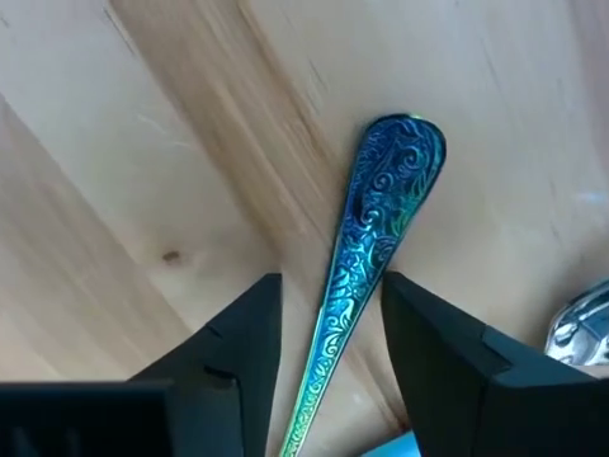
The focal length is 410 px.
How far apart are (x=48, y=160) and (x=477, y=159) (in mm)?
96

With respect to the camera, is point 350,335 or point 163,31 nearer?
point 163,31

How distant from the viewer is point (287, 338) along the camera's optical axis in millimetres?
113

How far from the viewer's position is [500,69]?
8.5 centimetres

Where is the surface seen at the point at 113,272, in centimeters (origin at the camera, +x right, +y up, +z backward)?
(-4.8, -1.1, -10.4)

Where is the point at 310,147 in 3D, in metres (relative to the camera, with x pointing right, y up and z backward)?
(0.001, 0.018, -0.091)

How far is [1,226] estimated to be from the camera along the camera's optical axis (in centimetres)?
9.9

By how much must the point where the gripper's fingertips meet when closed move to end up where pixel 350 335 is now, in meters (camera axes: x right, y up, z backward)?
(0.002, -0.010, 0.000)

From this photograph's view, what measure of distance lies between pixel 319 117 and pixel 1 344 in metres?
0.107

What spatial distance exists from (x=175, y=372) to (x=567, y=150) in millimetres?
93

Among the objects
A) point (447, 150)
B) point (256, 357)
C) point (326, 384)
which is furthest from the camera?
point (326, 384)

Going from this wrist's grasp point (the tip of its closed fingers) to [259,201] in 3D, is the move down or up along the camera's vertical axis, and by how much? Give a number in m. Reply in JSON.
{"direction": "up", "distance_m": 0.025}

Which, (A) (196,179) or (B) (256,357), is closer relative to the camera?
(B) (256,357)

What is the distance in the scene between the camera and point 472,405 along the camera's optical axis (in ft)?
0.212

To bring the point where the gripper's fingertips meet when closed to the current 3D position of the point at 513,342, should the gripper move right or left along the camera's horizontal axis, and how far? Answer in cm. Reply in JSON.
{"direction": "right", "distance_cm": 2.6}

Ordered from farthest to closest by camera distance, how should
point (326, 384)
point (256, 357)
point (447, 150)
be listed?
point (326, 384), point (447, 150), point (256, 357)

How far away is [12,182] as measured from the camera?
0.094m

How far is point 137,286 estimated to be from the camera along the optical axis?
0.106 meters

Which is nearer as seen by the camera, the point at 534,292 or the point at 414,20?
the point at 414,20

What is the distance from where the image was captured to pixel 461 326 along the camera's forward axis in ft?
0.250

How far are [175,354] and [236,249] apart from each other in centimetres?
4.1

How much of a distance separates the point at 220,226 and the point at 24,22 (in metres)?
0.056

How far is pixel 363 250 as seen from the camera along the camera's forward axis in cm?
9.9

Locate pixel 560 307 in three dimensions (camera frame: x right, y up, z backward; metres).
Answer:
(0.067, -0.021, -0.108)

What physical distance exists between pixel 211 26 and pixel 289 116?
0.076 ft

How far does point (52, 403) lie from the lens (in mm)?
33

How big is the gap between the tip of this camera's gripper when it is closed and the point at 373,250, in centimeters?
1.8
